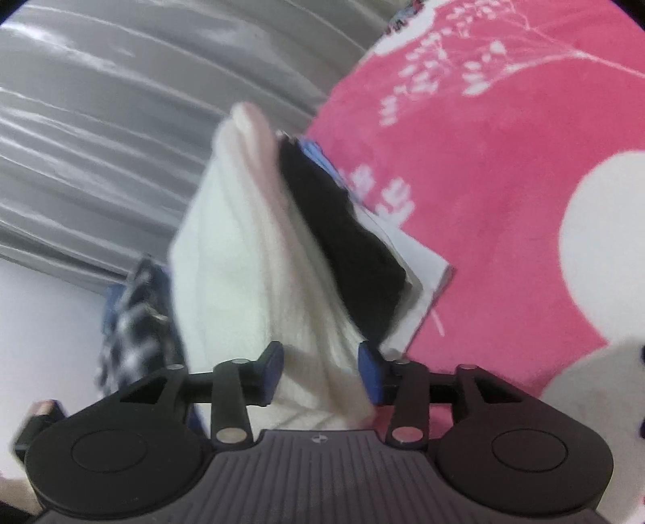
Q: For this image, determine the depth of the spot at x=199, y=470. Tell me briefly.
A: Close to 4.6 cm.
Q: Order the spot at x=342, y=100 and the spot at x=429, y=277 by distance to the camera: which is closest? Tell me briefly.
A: The spot at x=429, y=277 is nearer the lens.
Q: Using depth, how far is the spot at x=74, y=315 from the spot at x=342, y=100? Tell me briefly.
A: About 150.1 cm.
